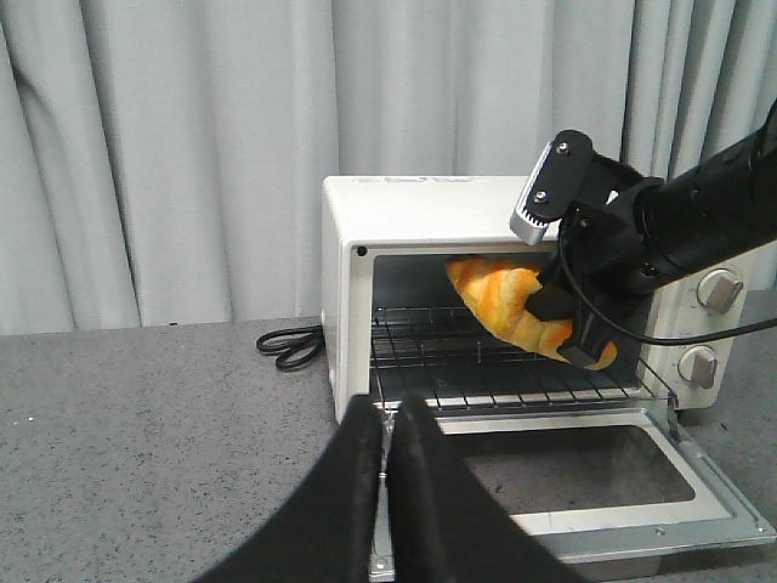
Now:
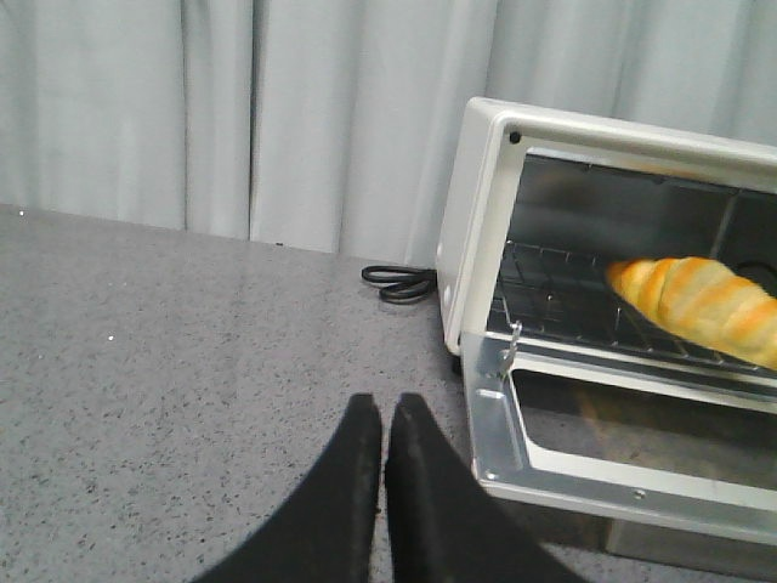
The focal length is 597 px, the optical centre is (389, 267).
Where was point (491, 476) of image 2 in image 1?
[380, 567]
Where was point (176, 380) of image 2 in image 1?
[103, 523]
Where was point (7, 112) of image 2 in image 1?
out of view
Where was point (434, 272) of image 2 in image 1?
[322, 333]
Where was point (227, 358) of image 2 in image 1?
[145, 483]
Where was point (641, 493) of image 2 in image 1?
hidden
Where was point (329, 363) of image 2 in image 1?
[240, 461]
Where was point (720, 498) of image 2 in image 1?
[555, 531]
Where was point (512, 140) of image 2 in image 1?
[360, 253]
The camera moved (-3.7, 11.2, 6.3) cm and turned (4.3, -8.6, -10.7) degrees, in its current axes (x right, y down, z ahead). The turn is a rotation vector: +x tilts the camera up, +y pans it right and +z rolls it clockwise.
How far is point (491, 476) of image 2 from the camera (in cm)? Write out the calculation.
Same point in image 1: (380, 567)
Lens distortion: small
Corrected for the turn = (380, 567) rotated by (-4.3, 8.6, 10.7) degrees = (408, 627)
Disparity in y = 627 - 476 = 151 px
Pixels from centre = 627 - 267 = 360 px
Depth = (focal length · move down - pixels from centre · move ahead) / disparity = (597 · 11.2 - 360 · 6.3) / 151 = (6686.4 - 2268) / 151 = 4418.4 / 151 = 29.3 cm
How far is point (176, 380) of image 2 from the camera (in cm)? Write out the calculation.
Same point in image 1: (103, 523)
Lens distortion: small
Corrected for the turn = (103, 523) rotated by (-4.3, 8.6, 10.7) degrees = (155, 511)
Disparity in y = 511 - 380 = 131 px
Pixels from centre = 511 - 267 = 244 px
Depth = (focal length · move down - pixels from centre · move ahead) / disparity = (597 · 11.2 - 244 · 6.3) / 131 = (6686.4 - 1537.2) / 131 = 5149.2 / 131 = 39.3 cm
